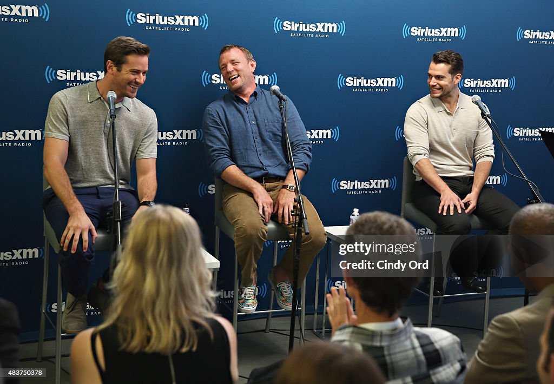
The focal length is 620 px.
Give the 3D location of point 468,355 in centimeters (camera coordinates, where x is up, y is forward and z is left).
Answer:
(-87, 332, -102)

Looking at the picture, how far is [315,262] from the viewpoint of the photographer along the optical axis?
3990 mm

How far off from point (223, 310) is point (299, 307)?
1.85 ft

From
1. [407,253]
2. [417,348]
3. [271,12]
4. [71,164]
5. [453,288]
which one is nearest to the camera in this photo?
[417,348]

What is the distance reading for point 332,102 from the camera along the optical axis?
387cm

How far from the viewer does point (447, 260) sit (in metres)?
3.59

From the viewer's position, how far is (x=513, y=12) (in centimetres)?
414

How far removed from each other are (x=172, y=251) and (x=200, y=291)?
5.7 inches

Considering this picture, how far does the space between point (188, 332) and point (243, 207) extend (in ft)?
5.60

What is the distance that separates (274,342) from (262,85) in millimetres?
1499

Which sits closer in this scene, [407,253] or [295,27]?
[407,253]

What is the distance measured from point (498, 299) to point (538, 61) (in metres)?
1.66

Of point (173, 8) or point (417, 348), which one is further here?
point (173, 8)

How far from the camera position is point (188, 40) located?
350 centimetres

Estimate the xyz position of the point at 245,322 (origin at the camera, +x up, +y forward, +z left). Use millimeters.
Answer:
(-801, 3836, 192)

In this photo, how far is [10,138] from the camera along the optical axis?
3.27 meters

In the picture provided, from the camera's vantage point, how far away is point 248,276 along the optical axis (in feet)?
10.5

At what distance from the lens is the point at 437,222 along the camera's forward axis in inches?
139

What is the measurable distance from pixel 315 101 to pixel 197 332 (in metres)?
2.51

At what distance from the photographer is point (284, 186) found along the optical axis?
11.0ft

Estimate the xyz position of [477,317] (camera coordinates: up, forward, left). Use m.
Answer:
(-0.80, 3.98, -1.28)

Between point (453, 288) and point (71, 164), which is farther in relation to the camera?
point (453, 288)

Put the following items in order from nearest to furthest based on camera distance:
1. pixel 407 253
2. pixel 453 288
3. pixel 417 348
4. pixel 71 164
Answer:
pixel 417 348 → pixel 407 253 → pixel 71 164 → pixel 453 288
